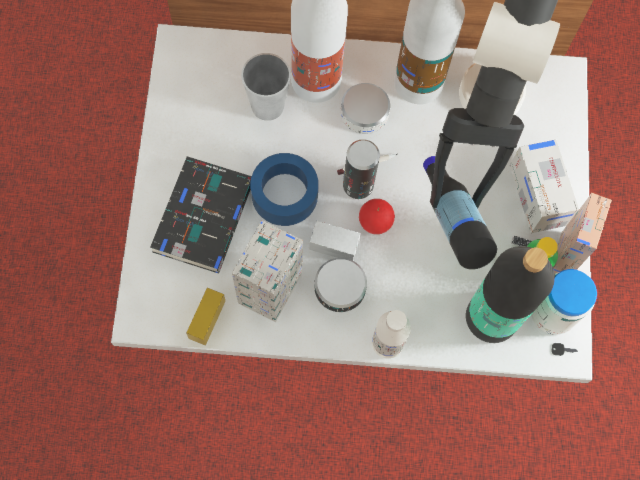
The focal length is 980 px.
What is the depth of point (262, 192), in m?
1.617
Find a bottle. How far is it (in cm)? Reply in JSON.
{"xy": [462, 222], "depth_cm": 143.3}
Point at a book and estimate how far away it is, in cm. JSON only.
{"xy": [202, 214], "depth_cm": 162.6}
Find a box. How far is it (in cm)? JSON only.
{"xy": [582, 233], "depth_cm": 146.8}
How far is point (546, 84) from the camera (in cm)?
175.0
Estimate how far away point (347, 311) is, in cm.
160.4
